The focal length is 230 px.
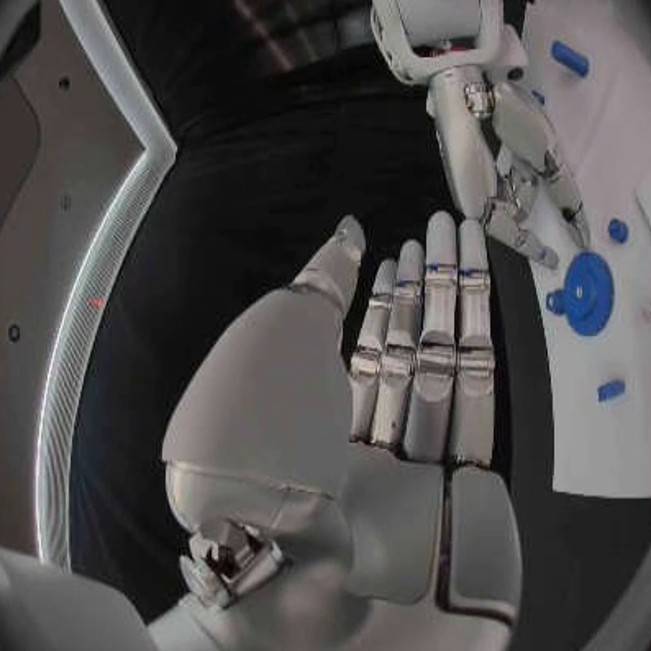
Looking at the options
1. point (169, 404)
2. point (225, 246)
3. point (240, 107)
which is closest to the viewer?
point (169, 404)

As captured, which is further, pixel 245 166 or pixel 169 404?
pixel 245 166

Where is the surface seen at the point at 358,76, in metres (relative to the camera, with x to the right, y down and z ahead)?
(0.203, -1.227, 1.013)

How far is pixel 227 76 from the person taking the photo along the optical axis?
38.20 inches

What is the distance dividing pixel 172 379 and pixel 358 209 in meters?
0.858

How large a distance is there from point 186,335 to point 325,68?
4.604 ft

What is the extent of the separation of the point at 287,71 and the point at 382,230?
110.0cm

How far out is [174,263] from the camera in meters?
0.854

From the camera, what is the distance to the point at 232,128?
1.216 m

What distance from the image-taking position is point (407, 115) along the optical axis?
96.6cm

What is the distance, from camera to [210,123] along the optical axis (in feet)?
3.927

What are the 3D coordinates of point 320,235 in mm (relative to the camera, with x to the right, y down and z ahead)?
(-18, -265, 782)

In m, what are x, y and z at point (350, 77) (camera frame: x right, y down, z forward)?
(0.153, -1.229, 1.030)

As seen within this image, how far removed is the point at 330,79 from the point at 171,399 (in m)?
1.597

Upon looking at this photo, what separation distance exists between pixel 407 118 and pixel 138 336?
5.206ft

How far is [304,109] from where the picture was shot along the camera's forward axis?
113.8cm

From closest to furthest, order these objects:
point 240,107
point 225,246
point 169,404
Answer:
point 169,404, point 225,246, point 240,107

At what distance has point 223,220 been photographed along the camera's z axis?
89.7 centimetres

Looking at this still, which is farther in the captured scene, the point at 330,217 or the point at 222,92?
the point at 222,92

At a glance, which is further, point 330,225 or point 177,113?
point 177,113

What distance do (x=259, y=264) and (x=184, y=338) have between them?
0.363 meters

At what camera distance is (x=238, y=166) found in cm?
103.0

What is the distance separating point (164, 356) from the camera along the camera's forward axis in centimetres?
71.0
